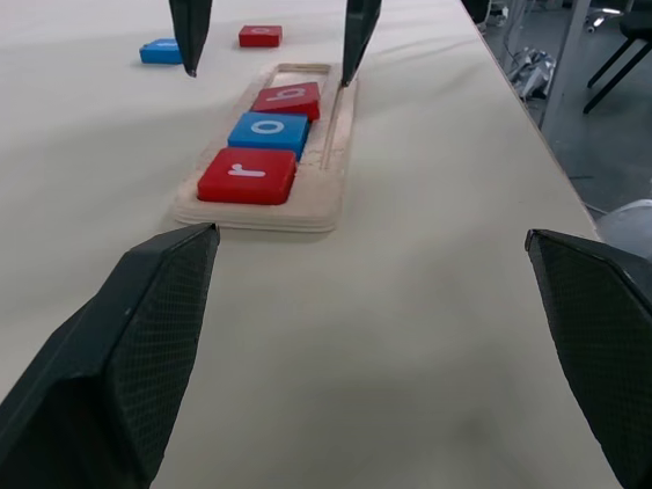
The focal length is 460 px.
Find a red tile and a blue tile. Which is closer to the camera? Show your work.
Red tile: at (261, 37), depth ≈ 32.2 cm
Blue tile: at (162, 51), depth ≈ 28.8 cm
Depths: 28.8 < 32.2
Closer: blue tile
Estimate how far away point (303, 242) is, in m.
0.146
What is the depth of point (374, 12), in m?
0.196
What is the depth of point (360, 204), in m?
0.165
